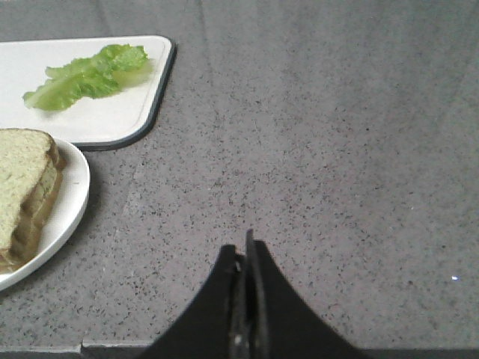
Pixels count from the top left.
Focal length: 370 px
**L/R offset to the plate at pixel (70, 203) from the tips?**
0.153 m left

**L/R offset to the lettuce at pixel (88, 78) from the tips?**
0.186 m left

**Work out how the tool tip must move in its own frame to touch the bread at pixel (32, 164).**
0.183 m left; 0.038 m down; 0.207 m forward

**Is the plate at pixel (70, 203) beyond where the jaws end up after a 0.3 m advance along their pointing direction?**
No

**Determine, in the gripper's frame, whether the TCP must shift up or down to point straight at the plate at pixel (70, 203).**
Down

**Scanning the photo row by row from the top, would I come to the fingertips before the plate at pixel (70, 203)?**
No

